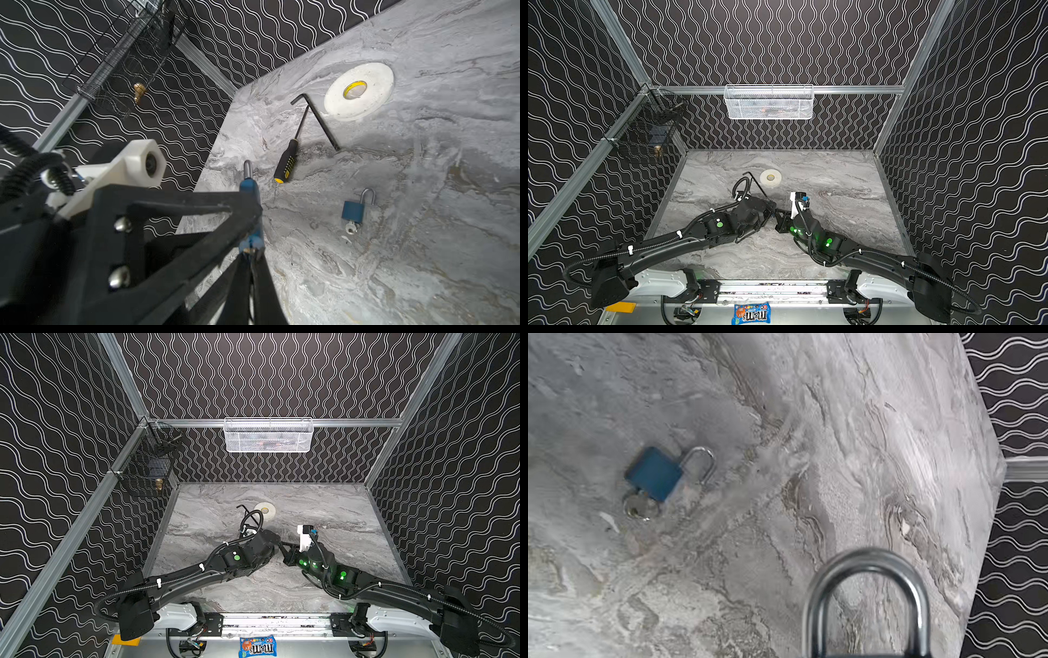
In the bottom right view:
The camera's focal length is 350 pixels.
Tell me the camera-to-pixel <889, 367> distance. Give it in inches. 16.3
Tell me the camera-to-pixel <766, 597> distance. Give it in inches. 12.2
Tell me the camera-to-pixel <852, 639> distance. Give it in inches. 15.1
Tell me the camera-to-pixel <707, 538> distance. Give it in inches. 11.0
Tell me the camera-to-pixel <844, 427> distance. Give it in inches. 14.4
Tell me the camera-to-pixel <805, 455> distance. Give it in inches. 13.2
